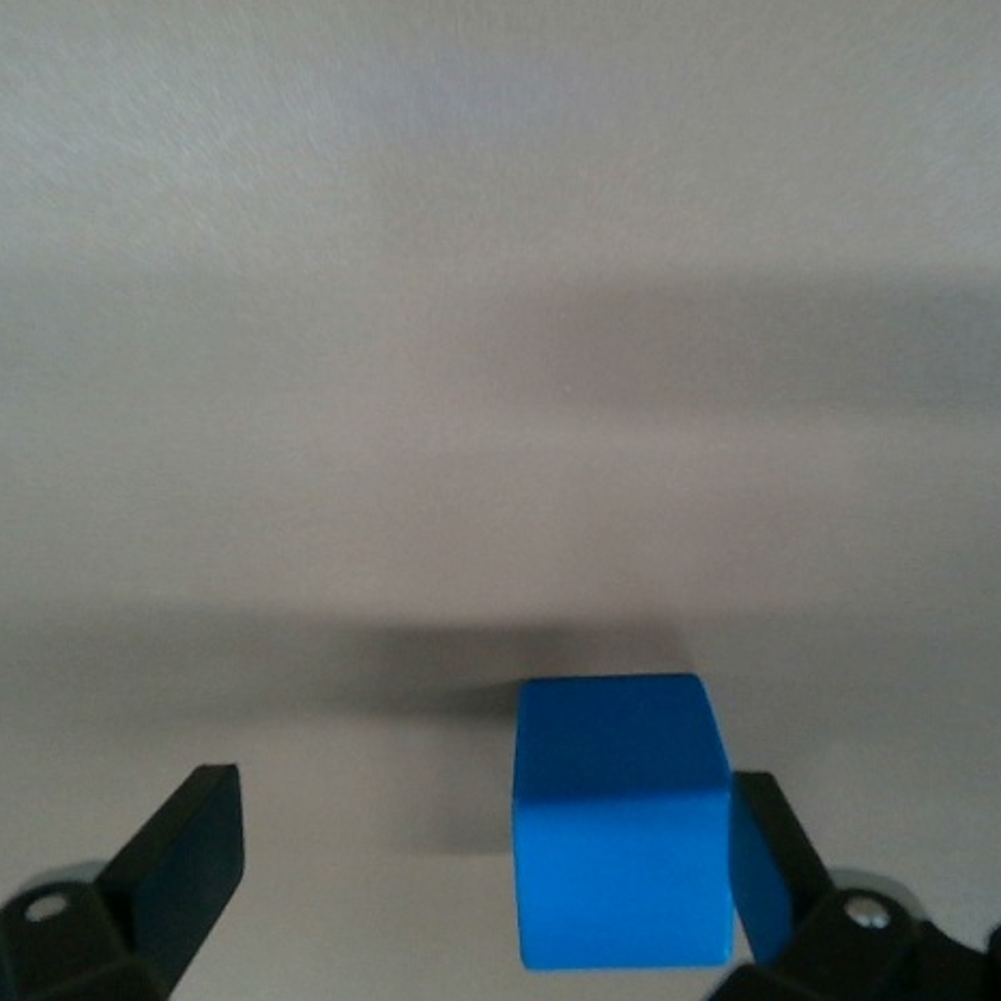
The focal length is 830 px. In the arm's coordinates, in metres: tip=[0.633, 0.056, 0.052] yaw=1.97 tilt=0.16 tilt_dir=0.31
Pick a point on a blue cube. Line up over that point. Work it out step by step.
Blue cube: at (619, 821)
Going straight down, the gripper lands at: (508, 658)
Error right in the image ≈ 0.026 m
Error up in the image ≈ -0.013 m
Image right, in the arm's axes = (cos(yaw), sin(yaw)) = (cos(1.97), sin(1.97)) = (-0.389, 0.921)
Image up, in the arm's axes = (-sin(yaw), cos(yaw)) = (-0.921, -0.389)
Move = error right * image right + error up * image up = 0.026 * (-0.389, 0.921) + (-0.013) * (-0.921, -0.389) = (0.002, 0.029) m
Target = tip + move = (0.633, 0.056) + (0.002, 0.029) = (0.635, 0.085) m
Length of the move = sqrt(0.002^2 + 0.029^2) = 0.029 m
Lined up before moving (within 0.02 m)? 0.029 >= 0.02, so no
